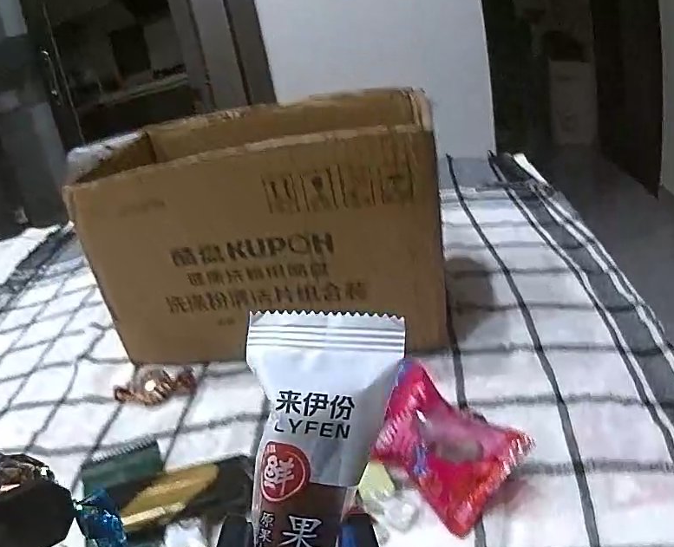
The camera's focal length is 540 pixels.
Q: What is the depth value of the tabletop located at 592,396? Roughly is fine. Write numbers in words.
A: Twenty-nine centimetres.
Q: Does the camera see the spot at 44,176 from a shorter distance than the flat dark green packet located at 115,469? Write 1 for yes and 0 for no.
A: 0
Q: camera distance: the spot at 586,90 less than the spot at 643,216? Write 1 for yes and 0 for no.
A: 0
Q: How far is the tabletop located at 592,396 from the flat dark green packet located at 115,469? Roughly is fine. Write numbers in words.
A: Twenty-nine centimetres.
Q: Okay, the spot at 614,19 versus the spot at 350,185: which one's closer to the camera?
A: The spot at 350,185.
